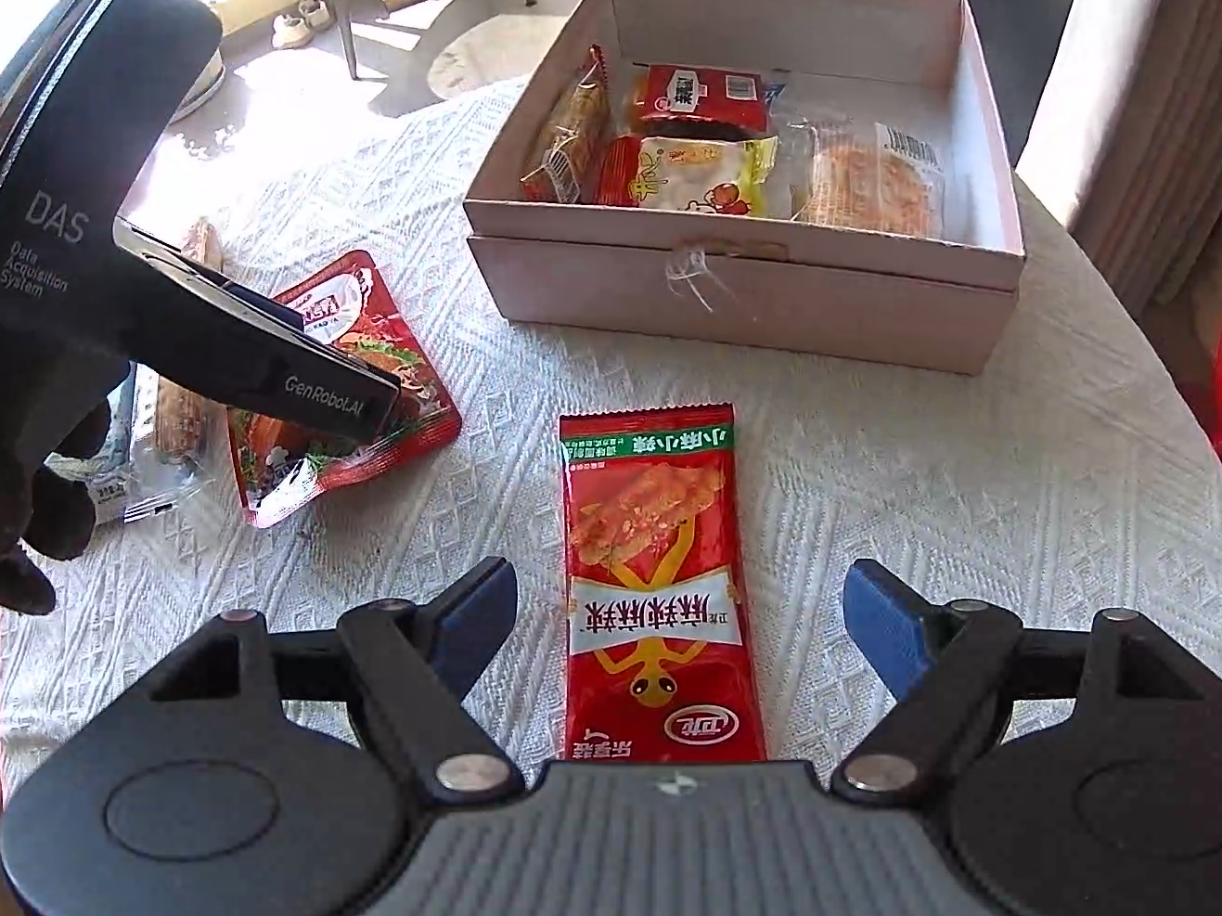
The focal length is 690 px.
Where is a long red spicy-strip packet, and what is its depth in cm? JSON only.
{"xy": [662, 682], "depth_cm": 19.3}
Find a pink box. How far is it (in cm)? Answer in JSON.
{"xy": [868, 50], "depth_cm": 32.3}
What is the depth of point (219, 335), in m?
0.149
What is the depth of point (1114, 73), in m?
0.439
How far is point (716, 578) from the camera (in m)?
0.209
